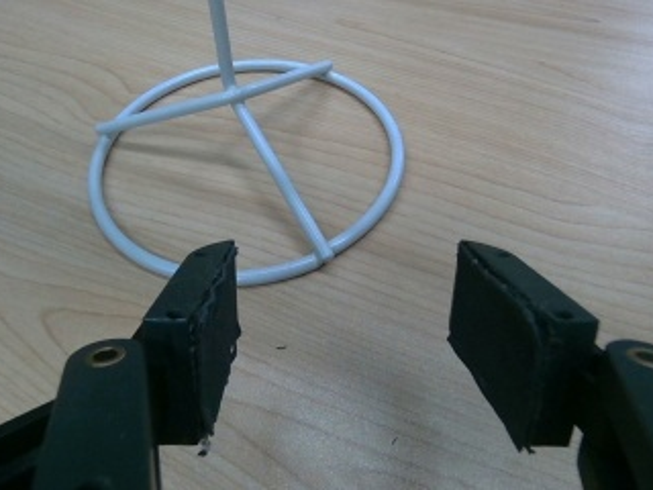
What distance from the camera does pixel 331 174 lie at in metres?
0.187

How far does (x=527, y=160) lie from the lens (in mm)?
192

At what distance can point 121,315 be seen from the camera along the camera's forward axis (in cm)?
14.8

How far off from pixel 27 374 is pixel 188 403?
0.325 feet

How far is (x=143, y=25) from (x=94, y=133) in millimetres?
98

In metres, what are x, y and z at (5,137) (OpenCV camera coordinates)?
(-0.152, -0.051, 0.202)

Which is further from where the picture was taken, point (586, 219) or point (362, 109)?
point (362, 109)

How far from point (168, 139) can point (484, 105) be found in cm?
14.9

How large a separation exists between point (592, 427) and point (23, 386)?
0.151m

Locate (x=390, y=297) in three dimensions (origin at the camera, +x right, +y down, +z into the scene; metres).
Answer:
(0.022, 0.018, 0.153)

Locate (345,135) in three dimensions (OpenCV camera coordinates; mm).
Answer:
(8, -49, 201)

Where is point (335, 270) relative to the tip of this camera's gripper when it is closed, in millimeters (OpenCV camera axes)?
(-1, 1, 46)

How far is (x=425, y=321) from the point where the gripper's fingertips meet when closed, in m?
0.048

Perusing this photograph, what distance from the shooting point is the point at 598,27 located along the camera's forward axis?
256 mm

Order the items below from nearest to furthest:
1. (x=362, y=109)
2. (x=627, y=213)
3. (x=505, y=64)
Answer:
(x=627, y=213), (x=362, y=109), (x=505, y=64)

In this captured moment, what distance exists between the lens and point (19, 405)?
13.0 centimetres

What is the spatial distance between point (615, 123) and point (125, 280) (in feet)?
0.724

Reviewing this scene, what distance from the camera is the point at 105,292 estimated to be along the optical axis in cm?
15.3

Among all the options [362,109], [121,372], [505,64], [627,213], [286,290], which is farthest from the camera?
[505,64]

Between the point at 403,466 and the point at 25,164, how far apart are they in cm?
19.6

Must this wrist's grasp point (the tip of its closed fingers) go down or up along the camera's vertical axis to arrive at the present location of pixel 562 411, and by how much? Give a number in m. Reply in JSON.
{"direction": "down", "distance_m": 0.019}

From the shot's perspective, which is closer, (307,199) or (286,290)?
(286,290)

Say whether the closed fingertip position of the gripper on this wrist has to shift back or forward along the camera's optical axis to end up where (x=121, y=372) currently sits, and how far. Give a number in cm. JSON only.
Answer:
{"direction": "back", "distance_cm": 5.2}

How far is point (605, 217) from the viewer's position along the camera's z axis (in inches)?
6.85

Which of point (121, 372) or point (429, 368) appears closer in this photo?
point (121, 372)

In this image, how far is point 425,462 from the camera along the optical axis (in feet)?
0.403

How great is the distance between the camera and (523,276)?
8.5cm
